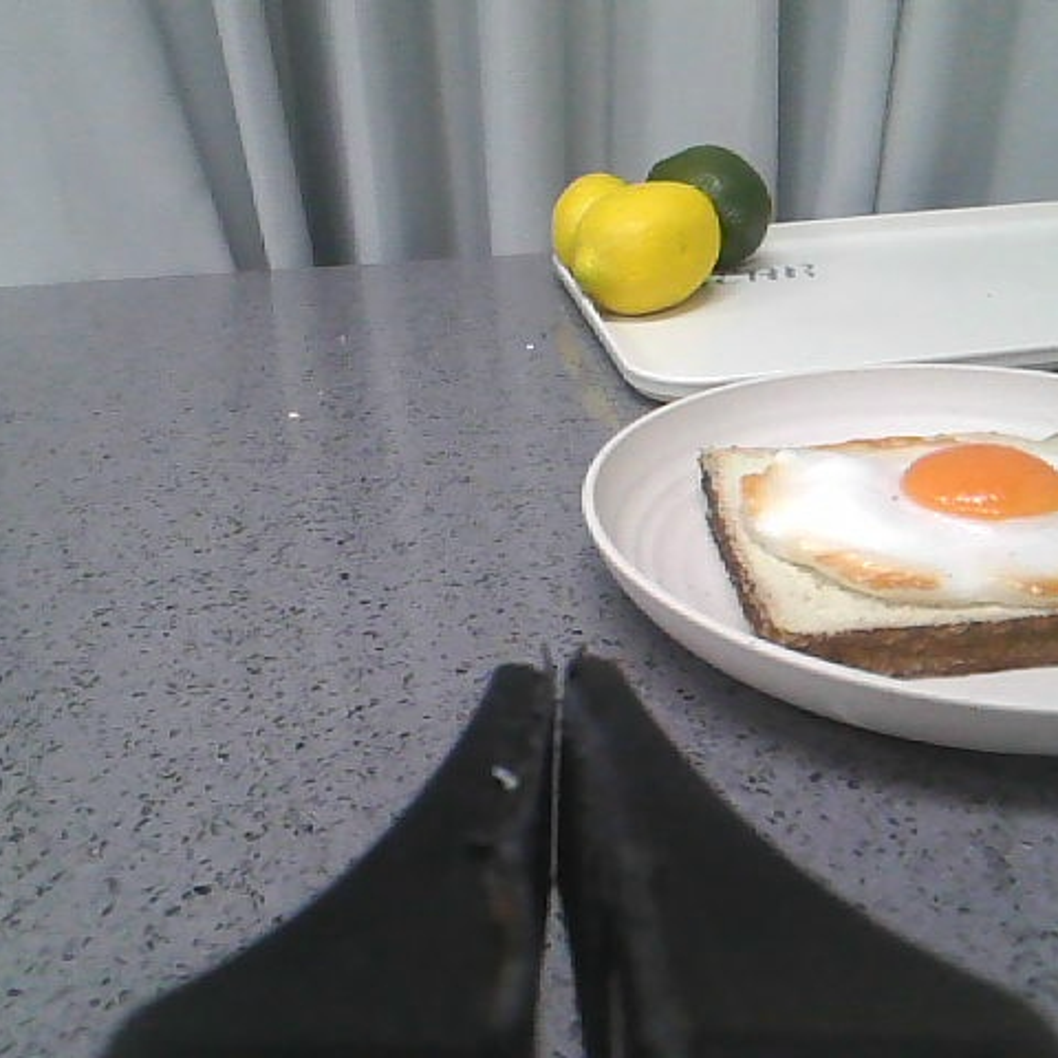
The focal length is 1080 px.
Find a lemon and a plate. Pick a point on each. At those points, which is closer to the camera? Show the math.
Lemon: pixel (646, 236), depth ~ 51.0 cm
Plate: pixel (686, 578), depth ~ 29.4 cm
Comparison: 29.4 < 51.0
Answer: plate
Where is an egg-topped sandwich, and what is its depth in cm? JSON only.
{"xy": [955, 552], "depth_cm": 26.1}
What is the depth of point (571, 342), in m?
0.515
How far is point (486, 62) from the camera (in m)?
0.666
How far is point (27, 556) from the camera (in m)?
0.340
